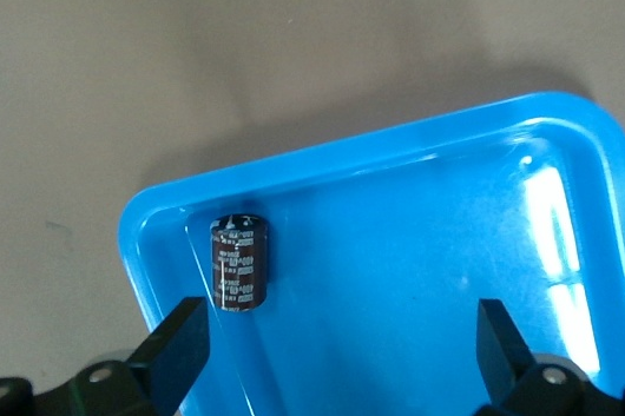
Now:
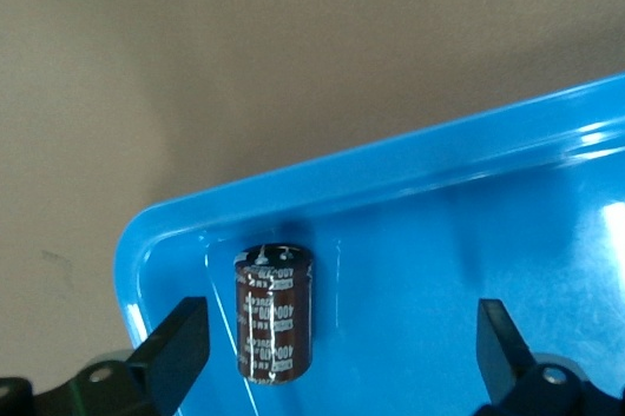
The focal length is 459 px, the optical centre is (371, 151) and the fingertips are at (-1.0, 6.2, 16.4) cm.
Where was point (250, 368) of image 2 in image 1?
[222, 300]
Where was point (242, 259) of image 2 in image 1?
[216, 225]
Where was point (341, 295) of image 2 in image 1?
[288, 249]
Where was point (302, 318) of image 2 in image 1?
[260, 266]
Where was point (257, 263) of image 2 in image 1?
[227, 228]
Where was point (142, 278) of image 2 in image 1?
[139, 241]
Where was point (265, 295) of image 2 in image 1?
[233, 249]
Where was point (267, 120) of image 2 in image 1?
[232, 126]
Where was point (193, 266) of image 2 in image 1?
[178, 231]
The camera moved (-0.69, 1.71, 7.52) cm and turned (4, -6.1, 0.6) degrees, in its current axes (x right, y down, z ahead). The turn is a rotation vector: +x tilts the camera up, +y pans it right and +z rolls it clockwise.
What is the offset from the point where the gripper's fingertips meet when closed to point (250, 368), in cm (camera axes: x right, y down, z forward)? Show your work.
In image 1: (222, 300)
Lens distortion: small
Without the rotation = (222, 300) rotated by (-4, 6.1, -0.6) degrees = (273, 333)
Shift in y = 333 - 368 = -35 px
Pixels from centre = 333 - 151 = 182 px
Depth = (focal length · move down - pixels from centre · move ahead) / shift = (459 · 1.71 - 182 · 7.52) / (-35) = (784.89 - 1368.64) / (-35) = -583.75 / (-35) = 16.7 cm
Right of the camera = (x - centre x) · depth / focal length = (250 - 371) · 16.7 / 459 = -4.4 cm
Down from the camera = (y - centre y) · depth / focal length = (368 - 151) · 16.7 / 459 = 7.9 cm
From the fingertips = (right, down, depth) - fingertips = (-4.4, 7.9, 16.7) - (-1.0, 6.2, 16.4) = (-3.4, 1.7, 0.3) cm
Between the fingers? maybe
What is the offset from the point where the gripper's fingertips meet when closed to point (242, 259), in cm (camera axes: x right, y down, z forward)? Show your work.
In image 1: (216, 225)
Lens distortion: small
Without the rotation = (216, 225) rotated by (-4, 6.1, -0.6) degrees = (268, 257)
Shift in x = 268 - 242 = 26 px
Pixels from centre = 268 - 371 = -103 px
Depth = (focal length · move right - pixels from centre · move ahead) / shift = (459 · (-0.69) - (-103) · 7.52) / 26 = (-316.71 - (-774.56)) / 26 = 457.85 / 26 = 17.6 cm
Right of the camera = (x - centre x) · depth / focal length = (242 - 371) · 17.6 / 459 = -4.9 cm
Down from the camera = (y - centre y) · depth / focal length = (259 - 151) · 17.6 / 459 = 4.1 cm
From the fingertips = (right, down, depth) - fingertips = (-4.9, 4.1, 17.6) - (-1.0, 6.2, 16.4) = (-3.9, -2.1, 1.2) cm
Between the fingers? no
